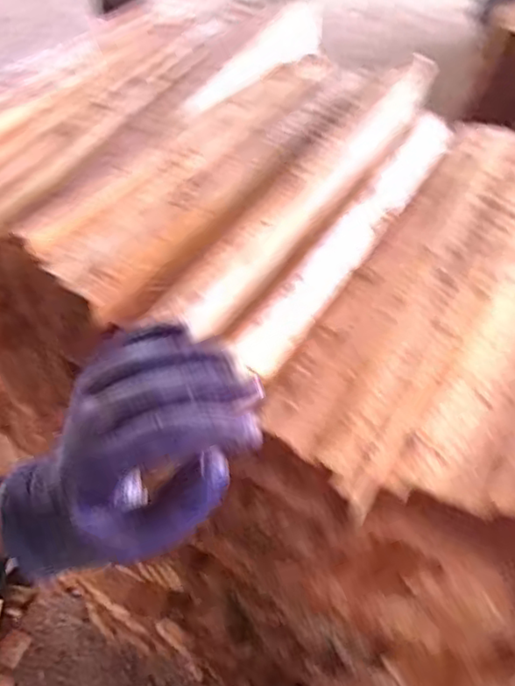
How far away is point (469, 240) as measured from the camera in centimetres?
61.8

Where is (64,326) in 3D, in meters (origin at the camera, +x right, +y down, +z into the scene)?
(-0.147, -0.012, 0.479)

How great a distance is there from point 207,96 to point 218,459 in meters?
0.471

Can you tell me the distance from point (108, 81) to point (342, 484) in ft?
1.580

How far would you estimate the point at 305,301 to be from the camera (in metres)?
0.548

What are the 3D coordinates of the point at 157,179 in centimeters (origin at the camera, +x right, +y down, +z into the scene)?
(-8.8, -14.1, 56.3)

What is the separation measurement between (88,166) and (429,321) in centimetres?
32.6

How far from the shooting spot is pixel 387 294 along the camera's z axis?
56.7 cm

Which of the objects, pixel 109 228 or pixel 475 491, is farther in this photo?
pixel 109 228

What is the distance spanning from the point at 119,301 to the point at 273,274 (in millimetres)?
140

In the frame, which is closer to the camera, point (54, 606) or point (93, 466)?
point (93, 466)

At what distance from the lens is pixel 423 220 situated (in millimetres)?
640

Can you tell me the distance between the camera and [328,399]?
19.14 inches

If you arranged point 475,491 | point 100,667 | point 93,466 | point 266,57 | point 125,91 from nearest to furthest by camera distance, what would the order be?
point 93,466, point 475,491, point 125,91, point 266,57, point 100,667

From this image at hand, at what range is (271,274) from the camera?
53.3cm

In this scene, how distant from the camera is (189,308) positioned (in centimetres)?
45.5

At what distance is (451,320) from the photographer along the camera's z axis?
0.552 metres

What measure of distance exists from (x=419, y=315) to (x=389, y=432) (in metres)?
0.125

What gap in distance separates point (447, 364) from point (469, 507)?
0.121 metres

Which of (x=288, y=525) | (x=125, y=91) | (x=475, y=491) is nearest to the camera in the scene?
(x=475, y=491)

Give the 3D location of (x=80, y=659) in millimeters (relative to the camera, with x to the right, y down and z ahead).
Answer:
(-390, 696, 1337)

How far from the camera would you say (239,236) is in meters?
0.502

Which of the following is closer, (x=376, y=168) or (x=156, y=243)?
(x=156, y=243)
